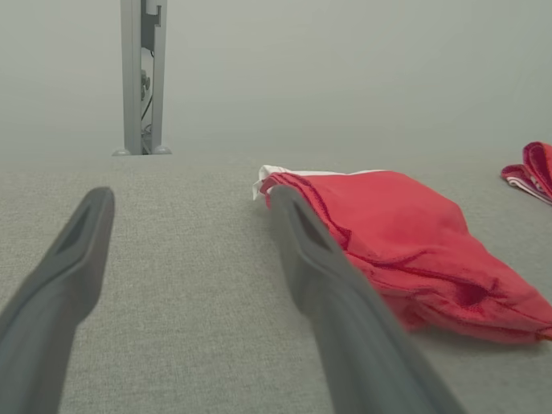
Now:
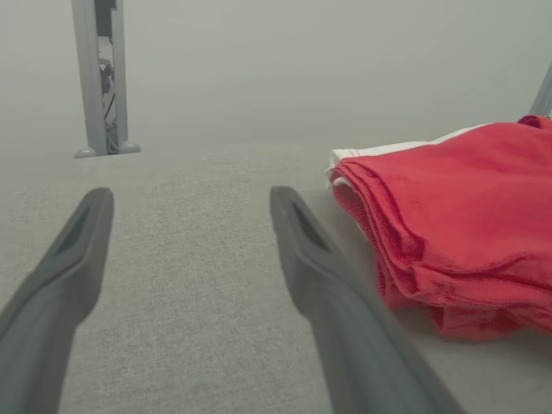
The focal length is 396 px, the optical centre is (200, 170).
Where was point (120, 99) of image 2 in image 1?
[156, 106]
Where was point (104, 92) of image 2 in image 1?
[141, 99]
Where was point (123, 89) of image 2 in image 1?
[160, 98]
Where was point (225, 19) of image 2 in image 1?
[258, 39]
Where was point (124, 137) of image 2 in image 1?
[158, 142]
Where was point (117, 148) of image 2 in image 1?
[150, 152]
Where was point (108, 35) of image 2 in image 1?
[149, 49]
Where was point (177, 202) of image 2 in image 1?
[207, 196]
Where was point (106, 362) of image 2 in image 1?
[146, 311]
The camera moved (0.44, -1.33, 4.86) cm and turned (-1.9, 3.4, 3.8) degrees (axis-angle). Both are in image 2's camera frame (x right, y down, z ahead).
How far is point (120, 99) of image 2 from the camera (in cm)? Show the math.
Match in image 1: (156, 106)
Lens distortion: small
Without the rotation = (156, 106) rotated by (1.9, -3.4, -3.8) degrees = (127, 96)
Parallax in x = 127 - 120 = 7 px, too small to triangulate
Depth ≈ 67.8 cm
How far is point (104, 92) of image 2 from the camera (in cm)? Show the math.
Match in image 1: (141, 99)
Lens distortion: small
Without the rotation = (141, 99) rotated by (1.9, -3.4, -3.8) degrees = (111, 89)
Parallax in x = 111 - 104 = 7 px, too small to triangulate
Depth ≈ 67.2 cm
